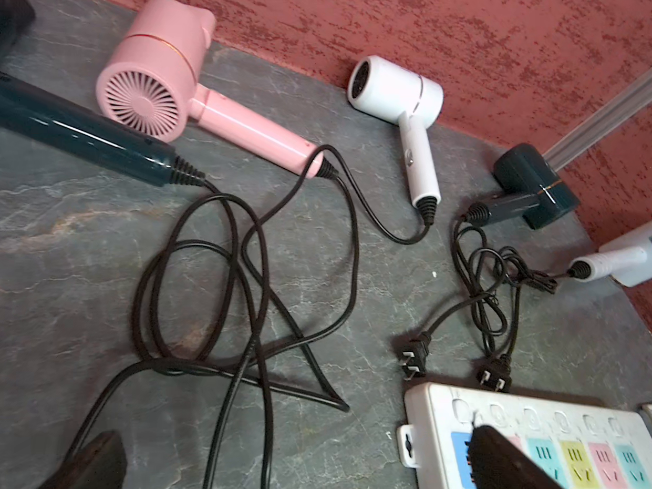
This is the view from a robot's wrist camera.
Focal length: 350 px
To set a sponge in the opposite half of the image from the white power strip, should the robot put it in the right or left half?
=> left
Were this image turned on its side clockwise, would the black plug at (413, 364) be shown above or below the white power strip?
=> above
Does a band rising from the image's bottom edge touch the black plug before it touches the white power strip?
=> no
